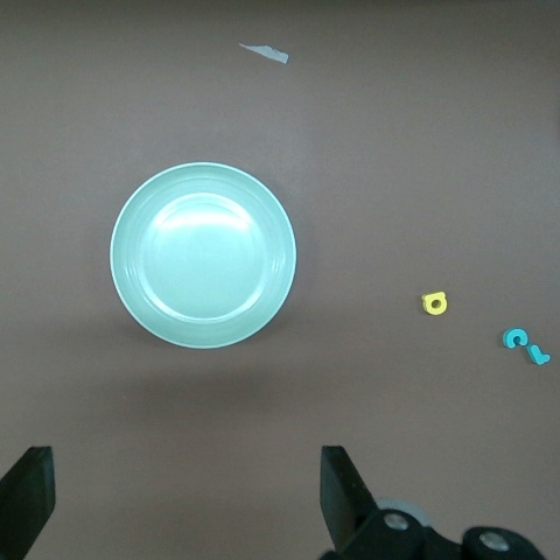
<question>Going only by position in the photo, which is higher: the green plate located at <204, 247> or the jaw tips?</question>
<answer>the green plate located at <204, 247></answer>
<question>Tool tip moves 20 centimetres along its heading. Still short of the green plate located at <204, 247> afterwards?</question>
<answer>yes</answer>
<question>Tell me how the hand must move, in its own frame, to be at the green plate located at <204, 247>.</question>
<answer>0.4 centimetres to the left, 7.3 centimetres up and 34.4 centimetres forward</answer>
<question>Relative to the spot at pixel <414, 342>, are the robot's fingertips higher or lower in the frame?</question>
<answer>lower</answer>
